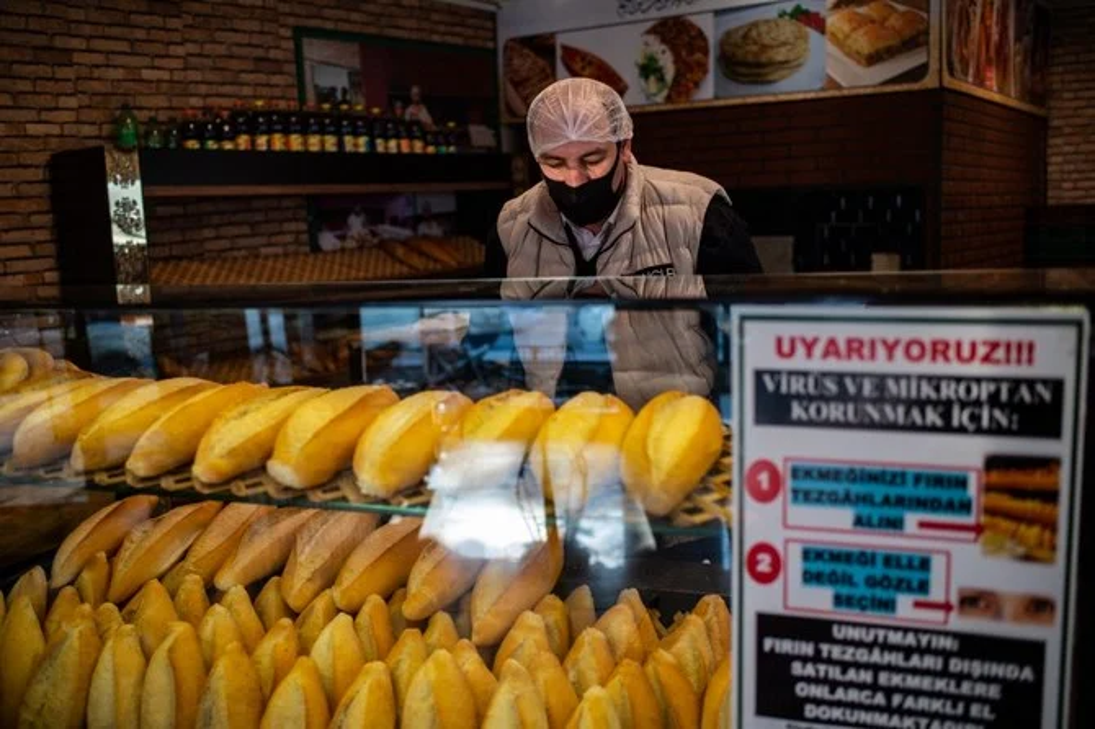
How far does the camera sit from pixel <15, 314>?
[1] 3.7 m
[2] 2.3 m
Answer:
[2] 2.3 m
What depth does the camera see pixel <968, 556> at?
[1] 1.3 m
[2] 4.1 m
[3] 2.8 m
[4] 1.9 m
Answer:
[4] 1.9 m
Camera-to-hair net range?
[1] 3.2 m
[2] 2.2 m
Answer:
[1] 3.2 m
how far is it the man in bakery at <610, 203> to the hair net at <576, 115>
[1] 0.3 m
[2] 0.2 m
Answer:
[2] 0.2 m
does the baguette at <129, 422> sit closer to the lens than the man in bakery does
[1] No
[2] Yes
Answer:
[2] Yes
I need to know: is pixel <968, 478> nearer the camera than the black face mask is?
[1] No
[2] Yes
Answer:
[2] Yes
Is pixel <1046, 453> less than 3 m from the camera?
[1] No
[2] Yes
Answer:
[2] Yes
